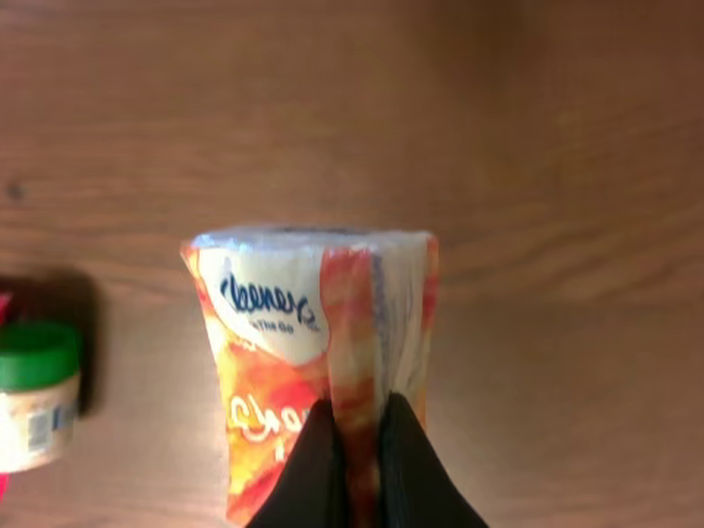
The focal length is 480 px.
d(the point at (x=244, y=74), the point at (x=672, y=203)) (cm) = 29
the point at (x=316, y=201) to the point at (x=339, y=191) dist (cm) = 2
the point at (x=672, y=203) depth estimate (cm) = 31
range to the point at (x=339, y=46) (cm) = 31
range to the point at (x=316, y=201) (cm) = 32
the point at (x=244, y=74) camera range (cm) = 31
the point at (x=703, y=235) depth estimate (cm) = 31
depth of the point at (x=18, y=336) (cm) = 32
